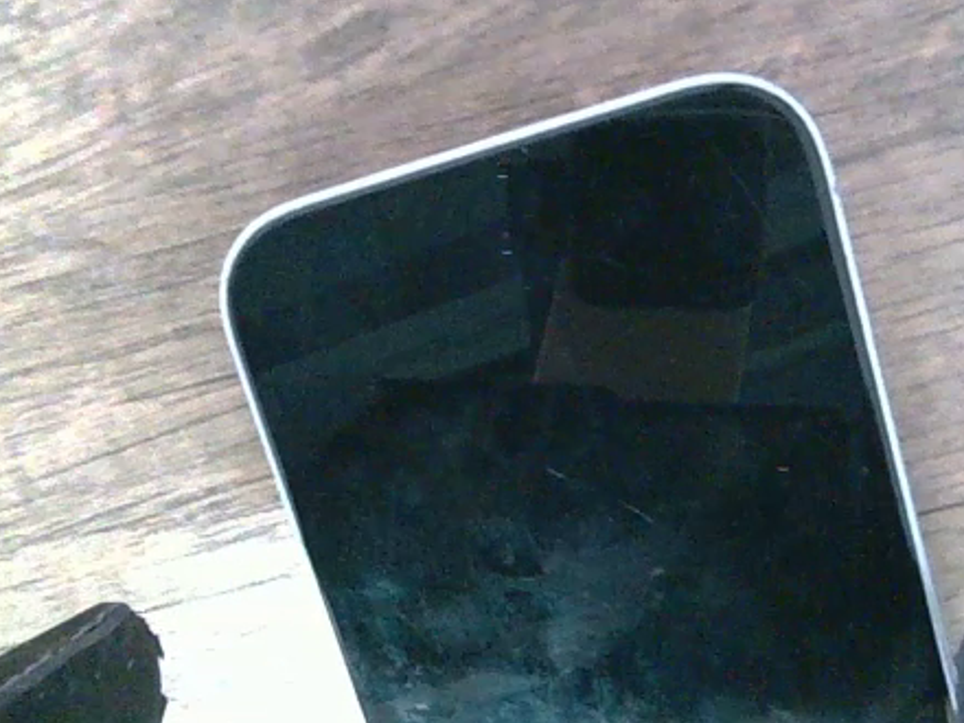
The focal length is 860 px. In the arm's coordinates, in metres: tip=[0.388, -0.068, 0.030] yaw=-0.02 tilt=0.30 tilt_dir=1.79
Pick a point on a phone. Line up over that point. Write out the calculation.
Phone: pixel (559, 371)
Going straight down, the gripper lands at: (563, 614)
Offset right in the image ≈ 0.000 m
Offset up in the image ≈ 0.031 m
Image right, in the arm's axes = (cos(yaw), sin(yaw)) = (cos(-0.02), sin(-0.02)) = (1.000, -0.020)
Image up, in the arm's axes = (-sin(yaw), cos(yaw)) = (0.020, 1.000)
Move = offset right · image right + offset up · image up = 0.000 · (1.000, -0.020) + 0.031 · (0.020, 1.000) = (0.001, 0.031) m
Goal = tip + move = (0.388, -0.068) + (0.001, 0.031) = (0.389, -0.037) m
Distance to move = √(0.001² + 0.031²) = 0.031 m
Lined up to begin with (within 0.02 m)? 0.031 ≥ 0.02, so no
